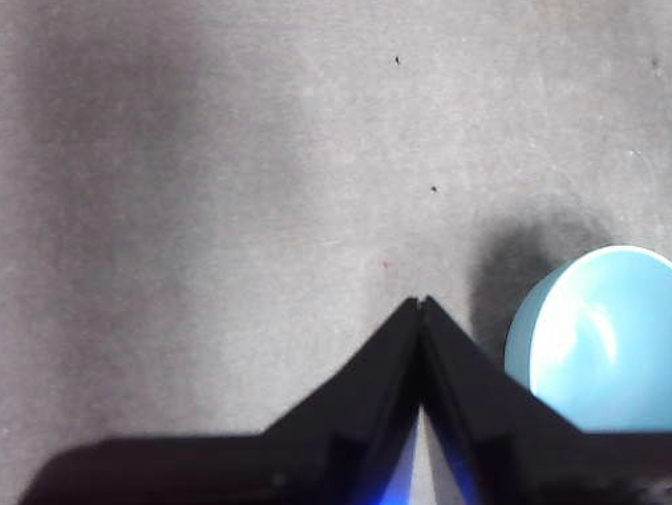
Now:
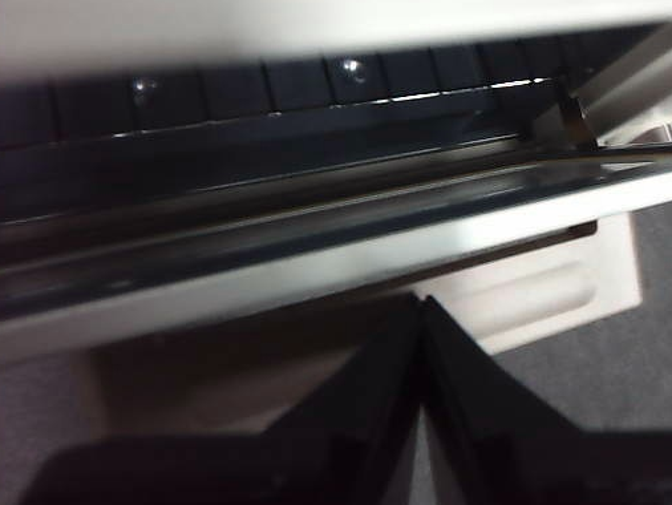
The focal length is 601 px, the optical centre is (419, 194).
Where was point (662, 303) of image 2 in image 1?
[605, 6]
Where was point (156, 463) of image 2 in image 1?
on the gripper
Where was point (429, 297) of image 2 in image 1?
on the gripper
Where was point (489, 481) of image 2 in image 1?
on the gripper
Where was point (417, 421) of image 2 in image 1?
on the gripper
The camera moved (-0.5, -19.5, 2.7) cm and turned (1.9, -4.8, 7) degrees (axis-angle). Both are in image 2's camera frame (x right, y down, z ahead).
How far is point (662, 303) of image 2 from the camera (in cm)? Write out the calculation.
In image 1: (605, 6)
Lens distortion: small
Without the rotation = (605, 6) rotated by (-1.9, 4.8, -7) degrees = (635, -2)
Shift in y = -2 - 303 = -305 px
Pixels from centre = -2 - 194 = -196 px
Depth = (focal length * move down - pixels from centre * move ahead) / shift = (601 * (-19.5) - (-196) * 2.7) / (-305) = (-11719.5 - (-529.2)) / (-305) = -11190.3 / (-305) = 36.7 cm
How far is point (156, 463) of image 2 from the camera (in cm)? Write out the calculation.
In image 1: it moves with the camera, so can't triangulate
Depth by eye ~ 5.5 cm
